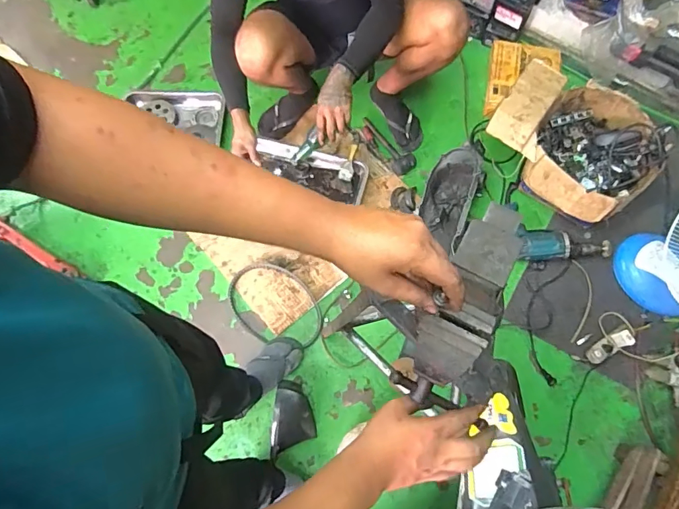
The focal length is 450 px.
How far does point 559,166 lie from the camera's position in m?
1.230

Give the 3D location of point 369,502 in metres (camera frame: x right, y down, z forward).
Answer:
(0.032, 0.257, 0.461)

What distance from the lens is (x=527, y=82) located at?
1322mm

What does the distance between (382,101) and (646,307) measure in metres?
1.051

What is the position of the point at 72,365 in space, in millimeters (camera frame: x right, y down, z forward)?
(-165, 69, 295)

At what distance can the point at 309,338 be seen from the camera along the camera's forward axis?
4.353 feet

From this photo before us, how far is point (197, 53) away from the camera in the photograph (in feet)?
5.562

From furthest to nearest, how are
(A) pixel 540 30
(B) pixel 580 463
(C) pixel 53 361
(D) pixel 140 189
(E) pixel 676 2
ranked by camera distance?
(A) pixel 540 30 → (E) pixel 676 2 → (B) pixel 580 463 → (D) pixel 140 189 → (C) pixel 53 361

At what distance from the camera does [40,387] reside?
26.5 centimetres

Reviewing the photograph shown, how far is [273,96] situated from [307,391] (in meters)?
0.997

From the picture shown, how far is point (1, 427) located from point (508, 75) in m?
1.602

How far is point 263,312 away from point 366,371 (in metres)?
0.356

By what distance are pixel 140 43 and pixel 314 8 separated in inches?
32.87

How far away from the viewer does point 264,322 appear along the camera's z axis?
1367 millimetres

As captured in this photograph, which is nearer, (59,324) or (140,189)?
(59,324)

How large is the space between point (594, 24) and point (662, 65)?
263 millimetres

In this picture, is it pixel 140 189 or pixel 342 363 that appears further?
pixel 342 363

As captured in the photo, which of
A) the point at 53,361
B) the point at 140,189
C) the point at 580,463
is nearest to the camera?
the point at 53,361

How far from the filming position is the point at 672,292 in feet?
3.870

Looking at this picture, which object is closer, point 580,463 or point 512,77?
point 580,463

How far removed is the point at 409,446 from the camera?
0.490 meters

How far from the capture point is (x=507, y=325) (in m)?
1.293

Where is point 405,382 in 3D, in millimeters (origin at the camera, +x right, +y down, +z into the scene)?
(77, 148, 510)
